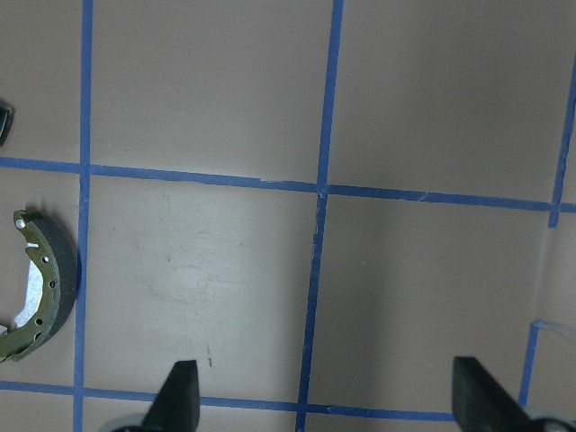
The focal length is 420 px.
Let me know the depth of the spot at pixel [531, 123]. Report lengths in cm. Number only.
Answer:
41.9
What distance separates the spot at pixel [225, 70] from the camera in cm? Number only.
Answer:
41.0
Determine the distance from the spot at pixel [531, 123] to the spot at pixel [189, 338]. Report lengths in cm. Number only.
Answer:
41.5
